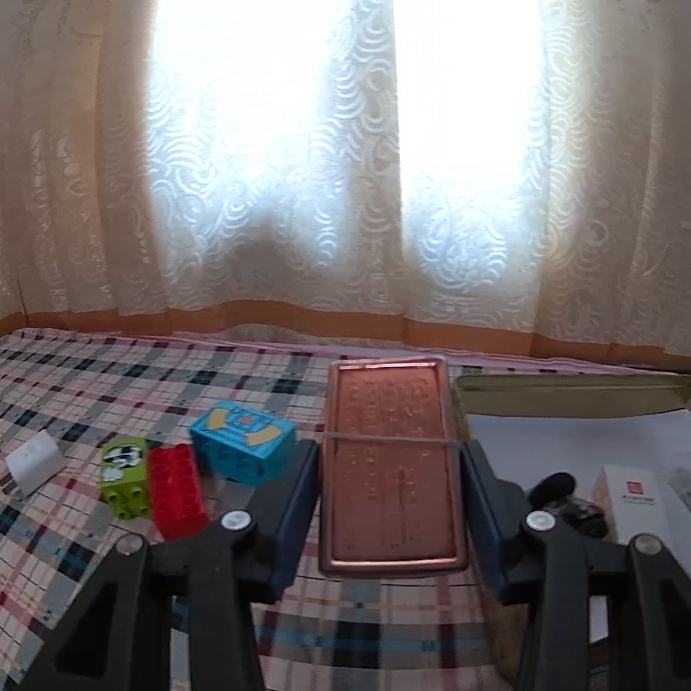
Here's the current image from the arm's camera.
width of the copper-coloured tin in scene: 3.9 centimeters
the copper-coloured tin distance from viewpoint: 10.3 centimeters
